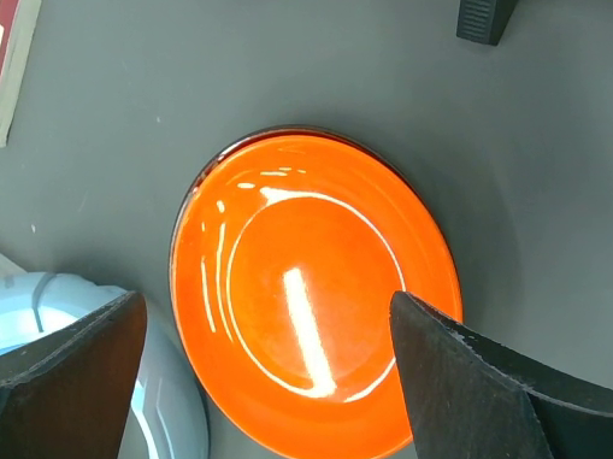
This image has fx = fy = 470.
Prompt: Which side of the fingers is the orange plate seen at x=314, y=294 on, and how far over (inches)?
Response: 0.8 in right.

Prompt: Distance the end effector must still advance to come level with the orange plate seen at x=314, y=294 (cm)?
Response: 4.3 cm.

